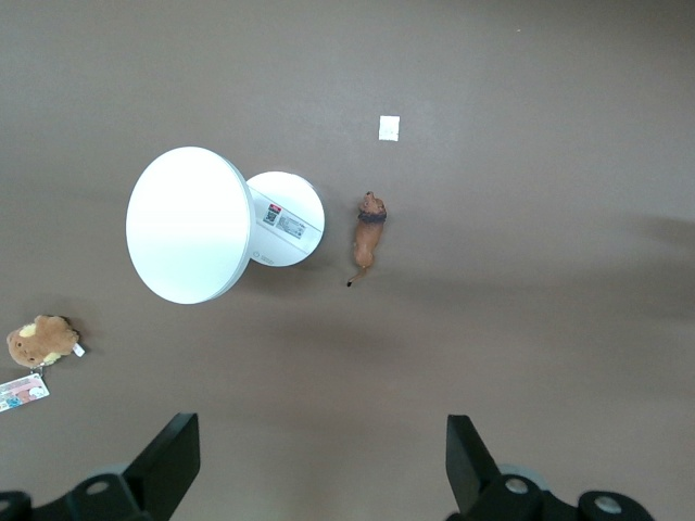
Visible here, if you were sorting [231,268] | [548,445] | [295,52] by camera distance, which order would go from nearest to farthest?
[231,268] → [295,52] → [548,445]

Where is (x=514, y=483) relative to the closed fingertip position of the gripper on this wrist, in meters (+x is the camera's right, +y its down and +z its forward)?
(0.051, -0.008, -0.060)

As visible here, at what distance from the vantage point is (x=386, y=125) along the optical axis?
1.725 ft

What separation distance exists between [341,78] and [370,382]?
406mm

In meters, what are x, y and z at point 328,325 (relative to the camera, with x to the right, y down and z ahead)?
(-0.031, 0.082, 0.579)

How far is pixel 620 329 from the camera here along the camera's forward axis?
57.9cm

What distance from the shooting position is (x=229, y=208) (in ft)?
0.985

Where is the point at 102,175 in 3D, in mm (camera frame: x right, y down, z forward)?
(-320, -116, 538)

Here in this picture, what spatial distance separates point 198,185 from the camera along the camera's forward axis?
0.305 metres

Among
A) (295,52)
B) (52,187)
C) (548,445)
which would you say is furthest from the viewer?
(548,445)

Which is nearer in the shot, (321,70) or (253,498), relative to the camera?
(321,70)

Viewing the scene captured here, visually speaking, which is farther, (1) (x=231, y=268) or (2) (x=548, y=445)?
(2) (x=548, y=445)

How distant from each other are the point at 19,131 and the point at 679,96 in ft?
2.716

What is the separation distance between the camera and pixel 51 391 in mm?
600

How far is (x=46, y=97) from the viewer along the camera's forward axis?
520 mm

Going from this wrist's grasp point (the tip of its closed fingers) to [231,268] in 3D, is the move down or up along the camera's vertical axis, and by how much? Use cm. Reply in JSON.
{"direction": "up", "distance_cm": 6.0}

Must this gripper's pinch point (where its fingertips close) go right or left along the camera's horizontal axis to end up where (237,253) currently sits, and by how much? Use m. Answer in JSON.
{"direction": "left", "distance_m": 0.071}

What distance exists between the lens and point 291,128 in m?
0.527

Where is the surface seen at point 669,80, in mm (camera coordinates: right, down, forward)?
(392, -227, 514)

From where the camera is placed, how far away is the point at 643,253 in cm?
55.8

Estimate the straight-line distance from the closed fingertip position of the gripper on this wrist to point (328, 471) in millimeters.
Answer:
523

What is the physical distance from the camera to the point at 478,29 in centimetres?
50.3

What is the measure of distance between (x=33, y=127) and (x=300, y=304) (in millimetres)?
406

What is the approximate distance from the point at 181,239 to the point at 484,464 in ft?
0.872

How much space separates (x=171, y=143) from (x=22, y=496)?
0.500 meters

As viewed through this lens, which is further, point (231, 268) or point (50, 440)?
point (50, 440)

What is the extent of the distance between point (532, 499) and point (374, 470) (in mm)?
583
